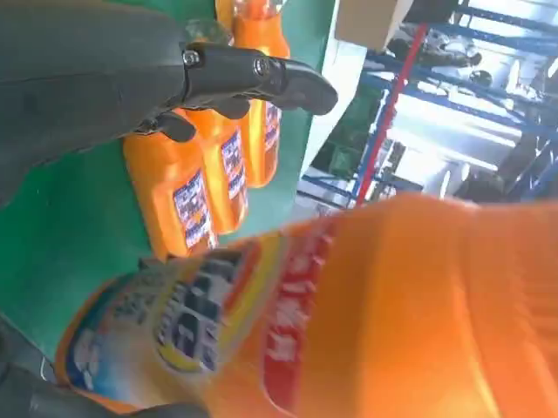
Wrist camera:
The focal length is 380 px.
Question: In this picture, how far from the camera is point column 129, row 216 in cm?
Answer: 39.8 centimeters

Question: How much distance separates the camera from point column 371, row 117 in cm?
Answer: 254.2 centimeters

Question: What distance separates point column 175, row 172 from the camera in cm?
Answer: 34.6 centimeters

Question: Next, the distance between point column 553, row 34 and point column 175, row 172. [cm]
Answer: 280.8 centimeters

Question: Of the two, point column 208, row 123 and point column 553, row 34, which is closest to the camera?
Answer: point column 208, row 123

